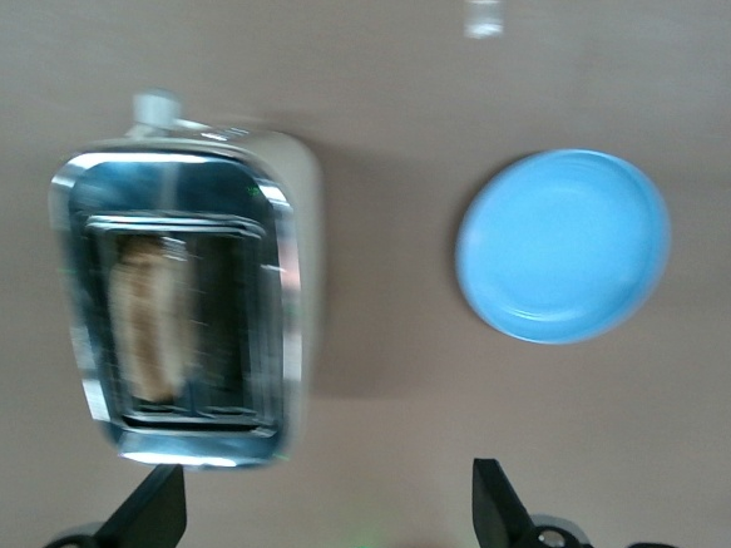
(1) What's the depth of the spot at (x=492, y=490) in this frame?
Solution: 4.9 inches
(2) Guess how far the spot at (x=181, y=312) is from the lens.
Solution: 12.8 inches
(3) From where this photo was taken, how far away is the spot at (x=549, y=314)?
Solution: 20.3 inches
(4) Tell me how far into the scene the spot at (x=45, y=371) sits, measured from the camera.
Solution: 21.6 inches
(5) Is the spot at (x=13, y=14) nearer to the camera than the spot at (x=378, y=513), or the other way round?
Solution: the spot at (x=13, y=14)
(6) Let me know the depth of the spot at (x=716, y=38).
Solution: 17.2 inches
